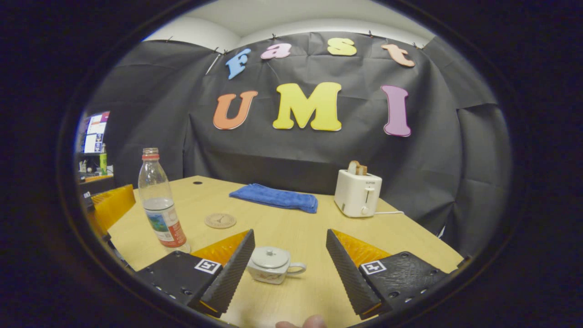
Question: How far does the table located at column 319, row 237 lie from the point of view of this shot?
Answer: 33.4 cm

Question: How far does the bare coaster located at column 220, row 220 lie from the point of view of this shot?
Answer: 35.3 cm

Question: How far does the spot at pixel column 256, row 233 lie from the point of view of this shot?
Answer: 32.7 cm

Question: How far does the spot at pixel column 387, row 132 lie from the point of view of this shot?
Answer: 55.5 cm

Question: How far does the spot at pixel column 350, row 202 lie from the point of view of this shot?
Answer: 45.4 cm

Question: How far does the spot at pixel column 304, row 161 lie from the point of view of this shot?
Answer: 71.6 cm

